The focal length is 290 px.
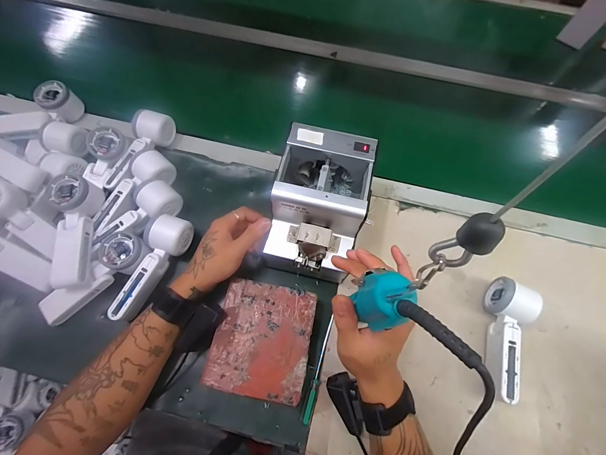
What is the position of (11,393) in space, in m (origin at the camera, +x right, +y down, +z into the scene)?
(-0.589, 0.335, 0.586)

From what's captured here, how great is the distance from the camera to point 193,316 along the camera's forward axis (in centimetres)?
38.8

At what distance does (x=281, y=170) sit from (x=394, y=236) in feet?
0.774

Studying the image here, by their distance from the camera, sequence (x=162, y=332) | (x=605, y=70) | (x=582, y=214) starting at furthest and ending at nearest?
1. (x=582, y=214)
2. (x=605, y=70)
3. (x=162, y=332)

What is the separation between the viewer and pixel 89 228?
42.8cm

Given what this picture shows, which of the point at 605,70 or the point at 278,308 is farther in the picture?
the point at 605,70

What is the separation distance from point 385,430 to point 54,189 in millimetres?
537

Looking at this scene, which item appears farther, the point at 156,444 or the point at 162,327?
the point at 156,444

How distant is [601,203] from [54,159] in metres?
1.919

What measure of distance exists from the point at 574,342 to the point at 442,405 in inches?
9.09

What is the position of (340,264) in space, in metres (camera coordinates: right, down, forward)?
(0.043, 0.043, 0.336)

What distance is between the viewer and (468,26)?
0.894 m

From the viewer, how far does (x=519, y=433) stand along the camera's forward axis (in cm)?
38.7

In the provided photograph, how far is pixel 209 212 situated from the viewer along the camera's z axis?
0.502 meters

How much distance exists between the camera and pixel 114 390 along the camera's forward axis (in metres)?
0.343

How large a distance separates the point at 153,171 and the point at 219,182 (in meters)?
0.107

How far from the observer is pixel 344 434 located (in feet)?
1.264

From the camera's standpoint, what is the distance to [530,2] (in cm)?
76.7

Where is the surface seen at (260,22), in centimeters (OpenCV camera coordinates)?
(-14.7, -71.6, 101.1)

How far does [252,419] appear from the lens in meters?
0.388

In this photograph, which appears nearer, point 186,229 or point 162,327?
point 162,327

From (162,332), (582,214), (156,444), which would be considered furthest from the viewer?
(582,214)

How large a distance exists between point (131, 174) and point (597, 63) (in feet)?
3.681
